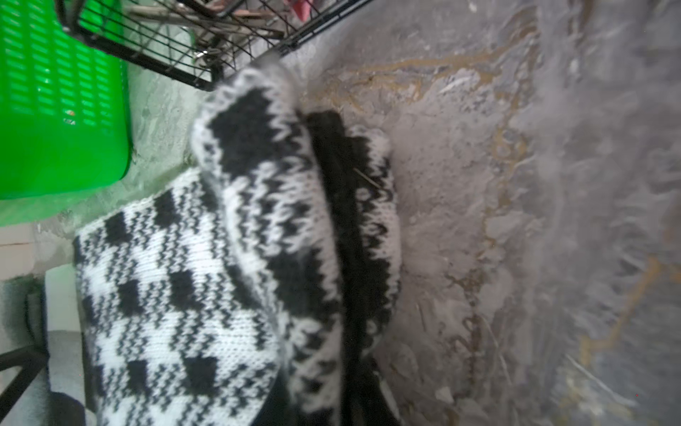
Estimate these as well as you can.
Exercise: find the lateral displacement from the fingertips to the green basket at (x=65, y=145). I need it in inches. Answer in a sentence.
The horizontal offset in the image from the tool tip to the green basket at (x=65, y=145) is 8.6 inches left.
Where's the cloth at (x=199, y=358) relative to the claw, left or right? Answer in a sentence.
The side of the gripper that the cloth at (x=199, y=358) is on is the left.
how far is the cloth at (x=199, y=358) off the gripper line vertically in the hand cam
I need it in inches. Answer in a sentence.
For the arm to point straight at the cloth at (x=199, y=358), its up/down shift in the gripper's own frame is 1.2 inches down.
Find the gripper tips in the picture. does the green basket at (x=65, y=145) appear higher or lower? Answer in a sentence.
In the picture, the green basket at (x=65, y=145) appears higher than the gripper tips.
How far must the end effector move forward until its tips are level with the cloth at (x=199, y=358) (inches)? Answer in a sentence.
Looking down the gripper's axis, the fingertips are behind the cloth at (x=199, y=358) by 0.6 inches.
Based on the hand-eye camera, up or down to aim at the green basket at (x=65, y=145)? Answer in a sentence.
In the camera picture, the vertical way to aim at the green basket at (x=65, y=145) is up.
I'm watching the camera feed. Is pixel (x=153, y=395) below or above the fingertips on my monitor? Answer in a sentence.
Pixel (x=153, y=395) appears below the fingertips in the photo.
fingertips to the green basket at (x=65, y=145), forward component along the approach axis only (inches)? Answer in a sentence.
For the fingertips to be even with the green basket at (x=65, y=145), the arm must advance 5.2 inches.
